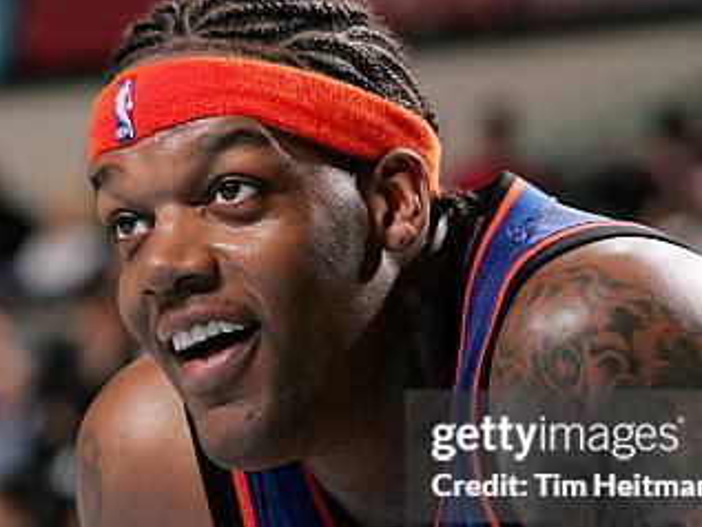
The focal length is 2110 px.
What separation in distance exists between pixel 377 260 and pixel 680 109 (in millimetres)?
5739

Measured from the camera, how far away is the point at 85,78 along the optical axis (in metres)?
10.9

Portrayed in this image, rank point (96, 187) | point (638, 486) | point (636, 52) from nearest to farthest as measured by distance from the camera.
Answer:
point (638, 486), point (96, 187), point (636, 52)

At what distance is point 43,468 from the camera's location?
725 centimetres

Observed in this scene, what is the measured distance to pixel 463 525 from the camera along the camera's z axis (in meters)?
2.27

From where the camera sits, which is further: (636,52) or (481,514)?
(636,52)

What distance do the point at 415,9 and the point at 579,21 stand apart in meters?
0.78

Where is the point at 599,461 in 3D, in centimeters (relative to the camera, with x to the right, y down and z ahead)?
(24, 19, 208)

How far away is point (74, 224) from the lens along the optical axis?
917 centimetres

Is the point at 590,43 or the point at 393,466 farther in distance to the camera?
the point at 590,43

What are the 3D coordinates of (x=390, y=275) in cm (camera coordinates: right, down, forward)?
(5, 1, 243)

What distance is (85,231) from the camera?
907 centimetres

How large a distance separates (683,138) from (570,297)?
5181 mm

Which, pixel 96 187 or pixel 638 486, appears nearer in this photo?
pixel 638 486

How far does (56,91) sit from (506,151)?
3961mm

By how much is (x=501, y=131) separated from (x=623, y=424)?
547 centimetres

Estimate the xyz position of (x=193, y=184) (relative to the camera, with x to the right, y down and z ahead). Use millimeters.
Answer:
(-173, -86, 2312)

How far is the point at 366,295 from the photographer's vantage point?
2.39m

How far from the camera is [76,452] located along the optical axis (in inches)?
110

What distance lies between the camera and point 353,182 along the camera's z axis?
239 cm

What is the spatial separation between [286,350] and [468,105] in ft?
24.8

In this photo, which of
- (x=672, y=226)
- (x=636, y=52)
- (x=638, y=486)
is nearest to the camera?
(x=638, y=486)

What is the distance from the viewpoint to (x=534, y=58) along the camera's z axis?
973 centimetres
